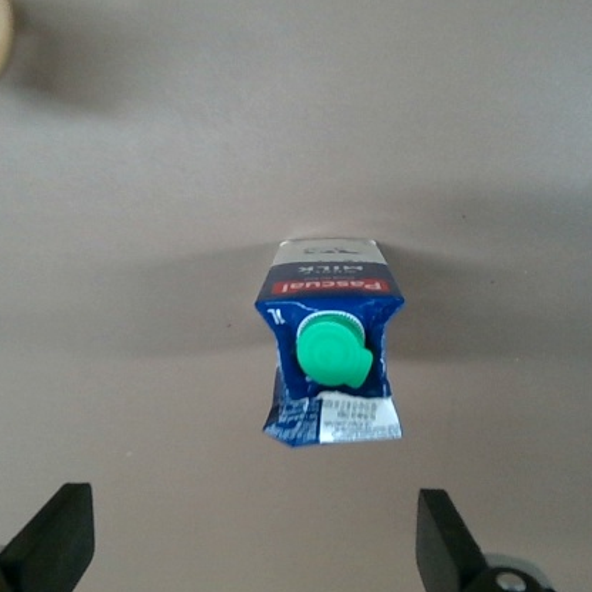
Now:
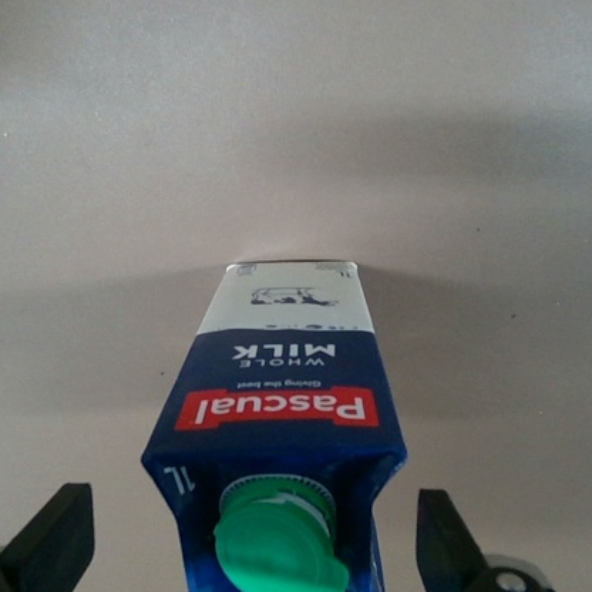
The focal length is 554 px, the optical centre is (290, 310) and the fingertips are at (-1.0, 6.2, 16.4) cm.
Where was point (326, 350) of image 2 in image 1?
[357, 268]
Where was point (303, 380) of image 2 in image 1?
[344, 277]
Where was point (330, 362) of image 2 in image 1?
[359, 271]
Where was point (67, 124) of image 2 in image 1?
[172, 140]
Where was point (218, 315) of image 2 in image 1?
[284, 258]
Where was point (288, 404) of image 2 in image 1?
[335, 284]
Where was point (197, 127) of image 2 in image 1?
[263, 142]
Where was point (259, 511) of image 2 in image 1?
[321, 328]
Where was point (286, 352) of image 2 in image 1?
[332, 268]
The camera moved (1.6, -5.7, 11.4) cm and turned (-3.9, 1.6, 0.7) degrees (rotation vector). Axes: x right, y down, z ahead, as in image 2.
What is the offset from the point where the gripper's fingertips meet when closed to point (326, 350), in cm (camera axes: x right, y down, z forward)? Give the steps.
In image 1: (357, 268)
Lens distortion: small
Corrected for the turn = (357, 268) rotated by (3.9, -1.6, -0.7) degrees = (341, 229)
Shift in y = 229 - 350 = -121 px
Pixels from centre = 229 - 310 = -81 px
Depth = (focal length × move down - pixels from centre × move ahead) / shift = (554 × (-5.7) - (-81) × 11.4) / (-121) = (-3157.8 - (-923.4)) / (-121) = -2234.4 / (-121) = 18.5 cm
Right of the camera = (x - centre x) × depth / focal length = (326 - 290) × 18.5 / 554 = 1.2 cm
Down from the camera = (y - centre y) × depth / focal length = (350 - 310) × 18.5 / 554 = 1.3 cm
From the fingertips = (right, down, depth) - fingertips = (1.2, 1.3, 18.5) - (-1.0, 6.2, 16.4) = (2.2, -4.9, 2.1) cm
Between the fingers? no
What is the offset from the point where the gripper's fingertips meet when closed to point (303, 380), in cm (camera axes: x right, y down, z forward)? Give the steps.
In image 1: (344, 277)
Lens distortion: small
Corrected for the turn = (344, 277) rotated by (3.9, -1.6, -0.7) degrees = (328, 238)
Shift in y = 238 - 380 = -142 px
Pixels from centre = 238 - 310 = -72 px
Depth = (focal length × move down - pixels from centre × move ahead) / shift = (554 × (-5.7) - (-72) × 11.4) / (-142) = (-3157.8 - (-820.8)) / (-142) = -2337 / (-142) = 16.5 cm
Right of the camera = (x - centre x) × depth / focal length = (303 - 290) × 16.5 / 554 = 0.4 cm
Down from the camera = (y - centre y) × depth / focal length = (380 - 310) × 16.5 / 554 = 2.1 cm
From the fingertips = (right, down, depth) - fingertips = (0.4, 2.1, 16.5) - (-1.0, 6.2, 16.4) = (1.4, -4.1, 0.1) cm
Between the fingers? no
